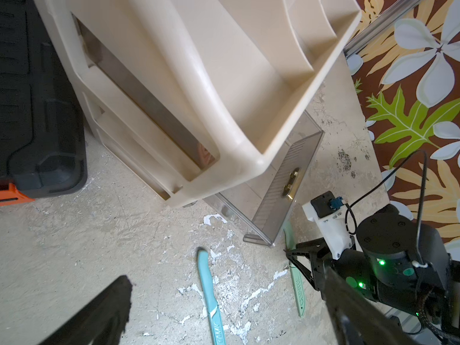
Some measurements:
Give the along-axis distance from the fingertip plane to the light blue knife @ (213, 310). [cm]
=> 12.6 centimeters
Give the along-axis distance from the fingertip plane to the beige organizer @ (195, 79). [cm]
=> 2.9 centimeters
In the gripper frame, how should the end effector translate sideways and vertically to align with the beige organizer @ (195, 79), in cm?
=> left by 1.5 centimeters, then up by 8.4 centimeters
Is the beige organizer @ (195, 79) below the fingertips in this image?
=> no
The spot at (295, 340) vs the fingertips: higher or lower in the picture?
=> lower
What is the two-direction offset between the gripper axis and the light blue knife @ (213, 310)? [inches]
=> left by 1.0 inches, then down by 9.2 inches
